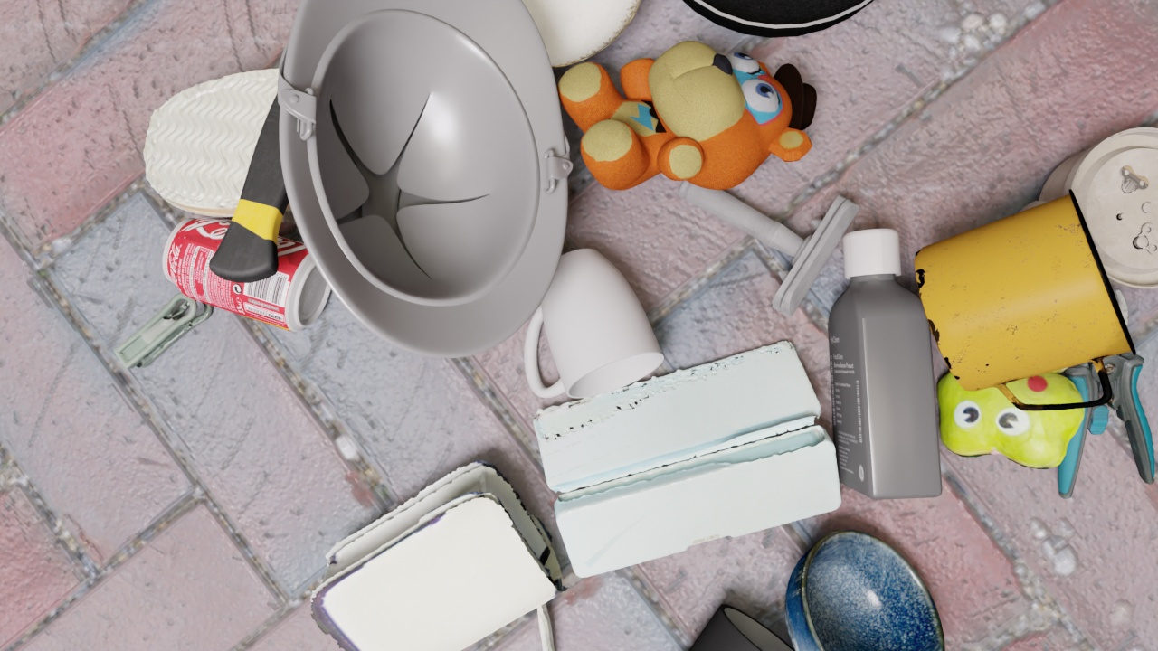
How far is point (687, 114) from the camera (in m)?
0.515
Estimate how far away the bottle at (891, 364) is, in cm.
55.8
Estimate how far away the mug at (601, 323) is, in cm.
59.0
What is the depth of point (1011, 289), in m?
0.454
